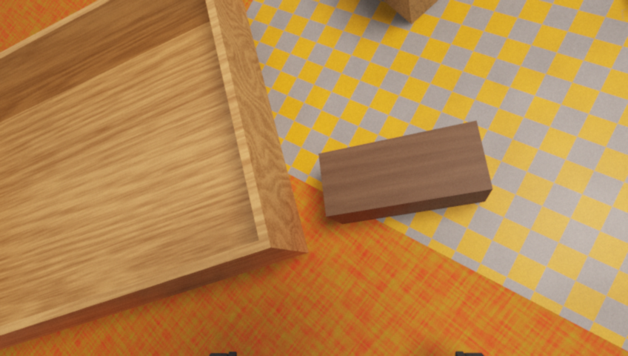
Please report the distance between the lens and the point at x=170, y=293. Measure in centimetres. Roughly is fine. 18
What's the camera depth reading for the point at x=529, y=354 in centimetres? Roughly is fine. 14
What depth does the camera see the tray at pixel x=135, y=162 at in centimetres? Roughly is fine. 21
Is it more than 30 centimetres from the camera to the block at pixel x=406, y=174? No.
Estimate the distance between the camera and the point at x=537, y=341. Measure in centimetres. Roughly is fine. 14
